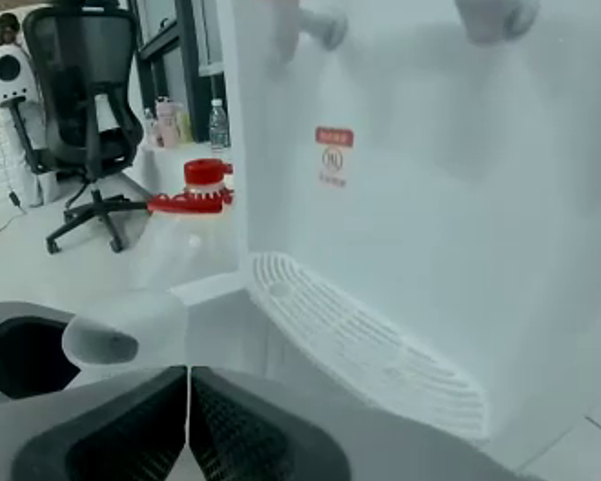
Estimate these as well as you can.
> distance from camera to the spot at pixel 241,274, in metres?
Roughly 0.312 metres from the viewpoint.
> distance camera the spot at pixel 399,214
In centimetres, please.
It's about 18.1 centimetres away.
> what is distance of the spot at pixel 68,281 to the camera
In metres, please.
Somewhere near 0.870 metres.
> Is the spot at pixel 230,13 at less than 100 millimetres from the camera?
No.
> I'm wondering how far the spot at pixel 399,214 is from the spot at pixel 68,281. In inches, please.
approx 49.0 inches
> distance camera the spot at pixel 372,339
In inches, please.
The camera is 7.7 inches from the spot at pixel 372,339.
